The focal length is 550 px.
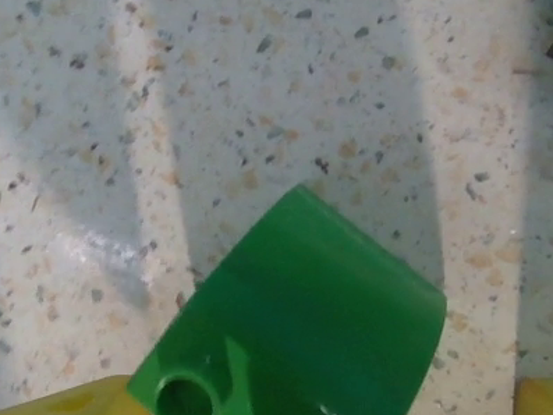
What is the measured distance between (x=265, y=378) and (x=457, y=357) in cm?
4.0

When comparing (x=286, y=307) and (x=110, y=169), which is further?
(x=110, y=169)

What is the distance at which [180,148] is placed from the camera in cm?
9.7

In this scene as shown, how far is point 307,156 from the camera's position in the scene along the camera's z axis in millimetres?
92

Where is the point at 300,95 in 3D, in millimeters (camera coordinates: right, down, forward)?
(4, -19, 91)

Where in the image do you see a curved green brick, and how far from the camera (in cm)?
[302,350], 6.9 cm

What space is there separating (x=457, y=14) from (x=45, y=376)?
10.1cm

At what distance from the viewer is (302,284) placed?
74mm

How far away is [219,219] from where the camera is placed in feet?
0.320

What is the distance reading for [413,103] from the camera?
3.44 inches

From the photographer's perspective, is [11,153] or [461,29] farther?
[11,153]

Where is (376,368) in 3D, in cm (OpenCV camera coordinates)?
(1.3, 2.1, 7.1)

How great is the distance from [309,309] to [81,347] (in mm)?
56

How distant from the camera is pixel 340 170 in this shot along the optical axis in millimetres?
91

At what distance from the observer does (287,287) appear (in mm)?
73

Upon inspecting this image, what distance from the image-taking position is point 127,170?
0.329 feet

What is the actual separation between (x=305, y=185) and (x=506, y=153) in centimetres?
3.3
